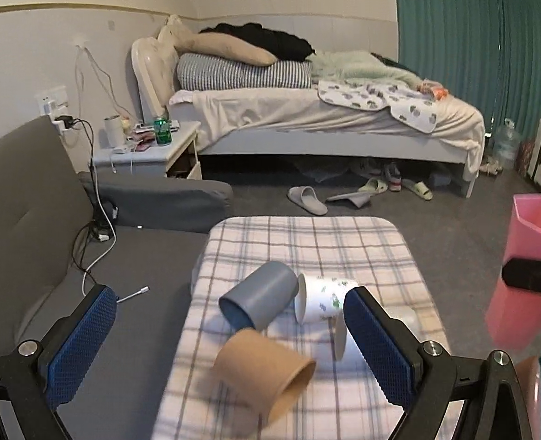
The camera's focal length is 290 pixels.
Of the pair the point at [227, 281] and the point at [385, 173], the one farther out is the point at [385, 173].
The distance from the point at [227, 281] to the point at [218, 263] is 2 inches.
The point at [117, 66] has a depth from the camera of 45 inches.
The point at [218, 263] lies at roughly 20 inches from the camera.
Measured from the camera, the closer of the point at [157, 172] and the point at [326, 42] is the point at [157, 172].
From the lens, the point at [286, 226] is about 23 inches away.
The straight-line distance between the point at [117, 66] and the point at [157, 172] is 27 inches.
The segment joining the point at [286, 226] and the point at [326, 42] has a length of 103 inches.
